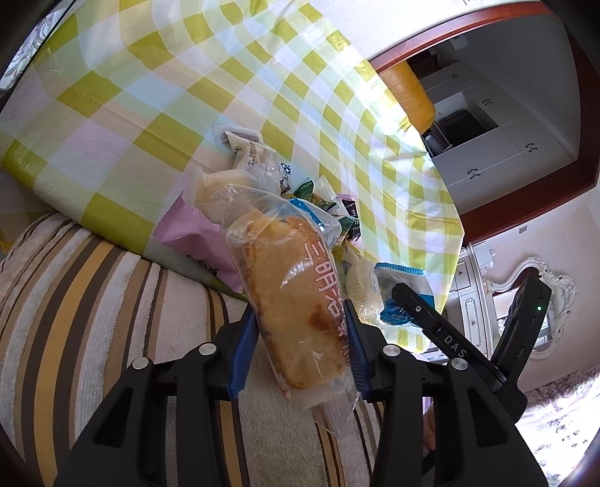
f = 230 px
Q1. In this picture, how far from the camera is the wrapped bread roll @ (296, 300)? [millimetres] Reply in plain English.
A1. I'd say 101 mm.

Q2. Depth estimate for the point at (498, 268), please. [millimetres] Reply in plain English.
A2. 1451 mm, roughly.

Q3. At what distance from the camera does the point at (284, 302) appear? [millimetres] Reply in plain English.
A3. About 100 mm.

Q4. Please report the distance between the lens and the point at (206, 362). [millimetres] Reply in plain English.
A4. Roughly 68 mm from the viewpoint.

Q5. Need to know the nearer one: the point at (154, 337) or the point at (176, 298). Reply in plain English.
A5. The nearer one is the point at (154, 337).

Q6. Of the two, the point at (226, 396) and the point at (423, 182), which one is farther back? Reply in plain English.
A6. The farther one is the point at (423, 182).

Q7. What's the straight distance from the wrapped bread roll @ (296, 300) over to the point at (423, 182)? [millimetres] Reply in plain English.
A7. roughly 706 mm

